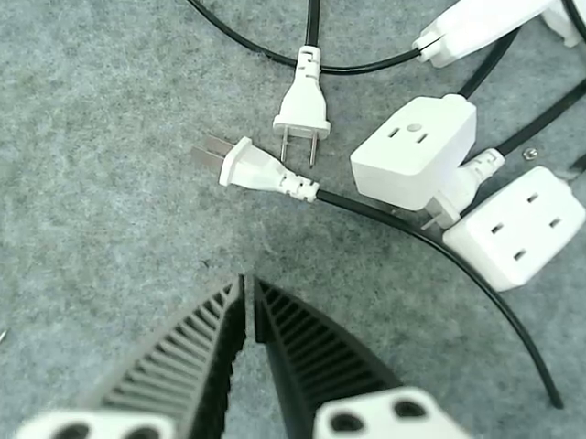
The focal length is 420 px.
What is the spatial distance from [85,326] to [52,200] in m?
0.044

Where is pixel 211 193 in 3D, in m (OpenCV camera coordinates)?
(-0.025, -0.008, 0.146)

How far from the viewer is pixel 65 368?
133mm

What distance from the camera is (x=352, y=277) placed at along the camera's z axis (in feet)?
0.468

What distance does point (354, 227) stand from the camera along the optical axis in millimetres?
146

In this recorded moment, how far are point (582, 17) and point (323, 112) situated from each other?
4.10 inches

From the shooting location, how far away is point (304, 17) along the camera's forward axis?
0.155m

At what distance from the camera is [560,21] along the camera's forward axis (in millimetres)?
152

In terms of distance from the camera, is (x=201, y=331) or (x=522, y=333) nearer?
(x=201, y=331)

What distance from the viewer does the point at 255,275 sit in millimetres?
141

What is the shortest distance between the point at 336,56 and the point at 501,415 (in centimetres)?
13.5

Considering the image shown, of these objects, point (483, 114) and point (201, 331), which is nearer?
point (201, 331)

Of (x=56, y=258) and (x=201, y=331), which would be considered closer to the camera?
(x=201, y=331)

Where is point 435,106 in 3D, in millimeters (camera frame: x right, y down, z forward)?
(45, -33, 126)

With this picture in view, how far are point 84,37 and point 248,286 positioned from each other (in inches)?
4.28

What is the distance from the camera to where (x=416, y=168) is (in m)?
0.117

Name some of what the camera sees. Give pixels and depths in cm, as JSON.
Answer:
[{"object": "white socket block", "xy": [414, 152], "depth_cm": 11.9}]

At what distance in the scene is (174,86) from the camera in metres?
0.151
